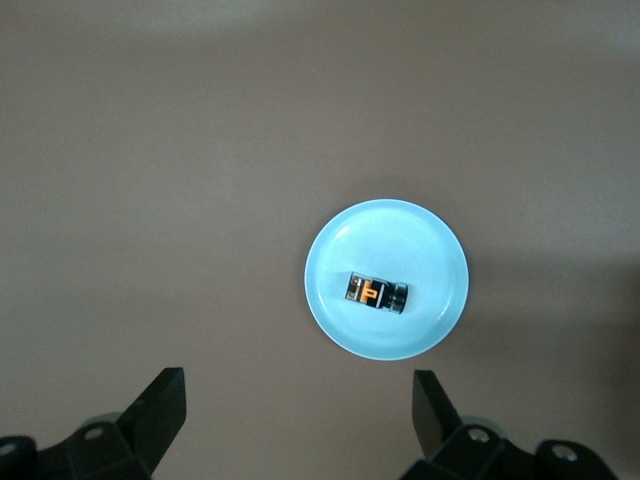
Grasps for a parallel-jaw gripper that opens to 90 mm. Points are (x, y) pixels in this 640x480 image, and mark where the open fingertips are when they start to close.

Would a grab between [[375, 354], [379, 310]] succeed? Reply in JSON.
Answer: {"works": false, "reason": "misses"}

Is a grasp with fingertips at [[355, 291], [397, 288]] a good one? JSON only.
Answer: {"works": false, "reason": "too_narrow"}

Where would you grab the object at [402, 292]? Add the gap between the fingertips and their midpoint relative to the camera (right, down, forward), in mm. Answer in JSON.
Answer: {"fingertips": [[370, 311], [382, 270]], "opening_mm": 51, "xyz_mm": [62, 55, 455]}

